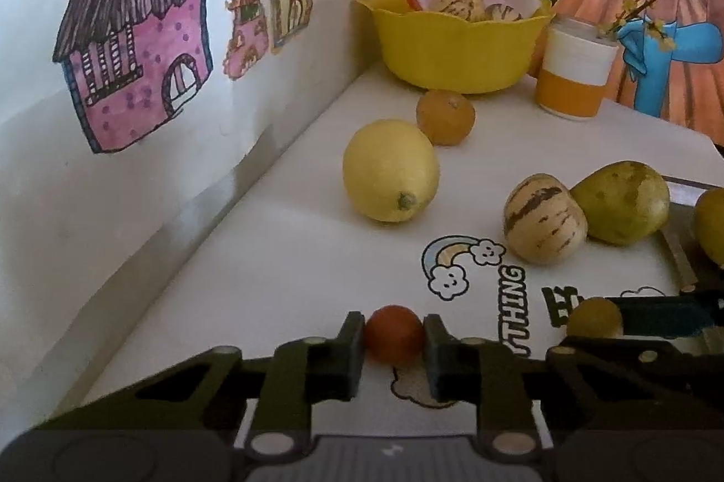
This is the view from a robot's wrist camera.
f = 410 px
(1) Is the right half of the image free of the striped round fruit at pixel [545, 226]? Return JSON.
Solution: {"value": "no"}
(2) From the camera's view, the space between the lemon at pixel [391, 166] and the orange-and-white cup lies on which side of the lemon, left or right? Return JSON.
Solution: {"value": "right"}
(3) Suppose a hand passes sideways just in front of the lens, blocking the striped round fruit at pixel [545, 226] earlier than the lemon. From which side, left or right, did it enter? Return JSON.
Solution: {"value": "right"}
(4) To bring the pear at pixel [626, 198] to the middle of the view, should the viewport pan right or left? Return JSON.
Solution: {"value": "right"}
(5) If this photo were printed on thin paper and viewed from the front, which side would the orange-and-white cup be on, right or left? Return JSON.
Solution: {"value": "right"}
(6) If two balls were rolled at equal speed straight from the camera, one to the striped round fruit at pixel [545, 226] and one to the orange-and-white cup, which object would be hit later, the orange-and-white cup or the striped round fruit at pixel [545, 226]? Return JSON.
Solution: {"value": "the orange-and-white cup"}
